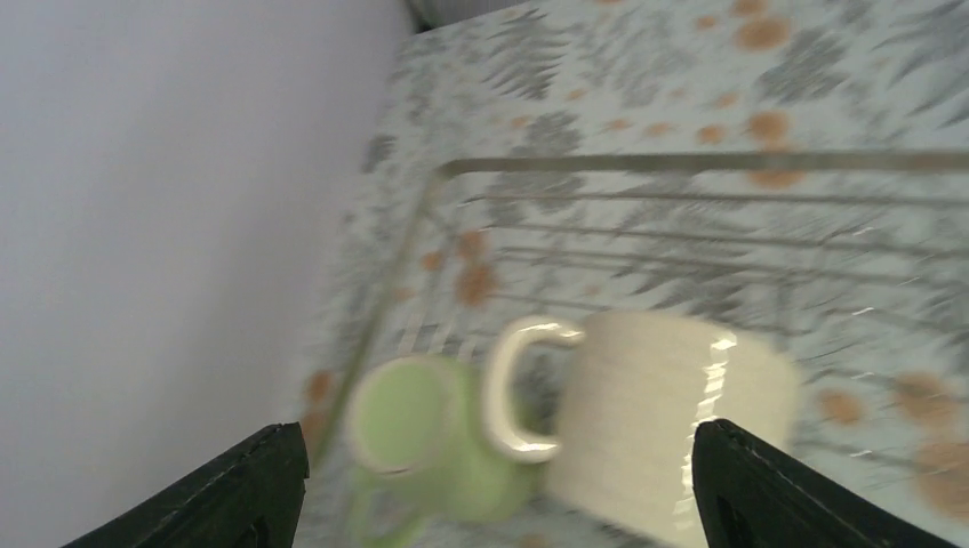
Suppose the cream mug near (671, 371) leans over sideways onto the green cup. Which side of the cream mug should be propped, left or right, camera's view?
left

Does the right half of the photo contain more or less of the cream mug than the left half?
more

